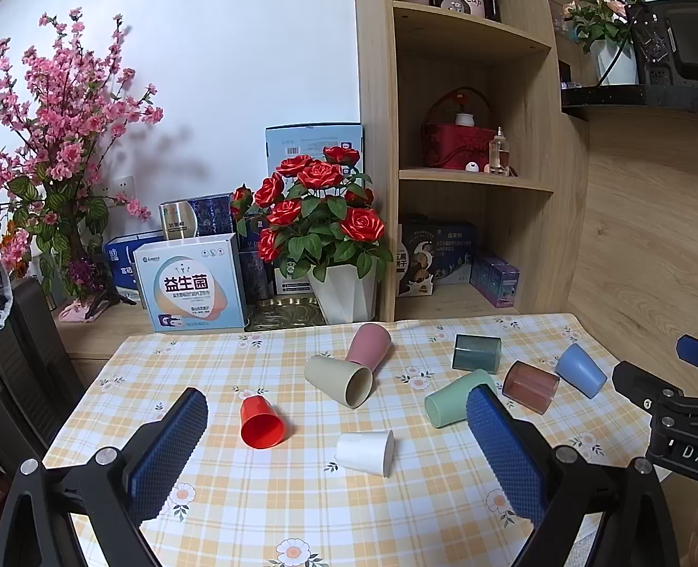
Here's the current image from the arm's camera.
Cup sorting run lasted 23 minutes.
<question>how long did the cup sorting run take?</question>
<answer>23 minutes</answer>
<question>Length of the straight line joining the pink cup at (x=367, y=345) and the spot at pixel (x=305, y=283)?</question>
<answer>426 millimeters</answer>
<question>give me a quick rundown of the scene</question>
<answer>Several cups in different colours lie on their sides on a covered table, with black gripper fingers reaching in from the bottom. Behind the table are boxes, flowers and a wooden shelf unit.</answer>
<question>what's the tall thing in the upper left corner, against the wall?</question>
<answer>Pink blossom branches</answer>
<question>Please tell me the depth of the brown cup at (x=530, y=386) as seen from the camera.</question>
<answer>454 millimeters</answer>
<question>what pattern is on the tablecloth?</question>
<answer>It has a yellow and white check with printed flowers.</answer>
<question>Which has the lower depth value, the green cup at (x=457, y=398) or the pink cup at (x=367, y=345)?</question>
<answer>the green cup</answer>
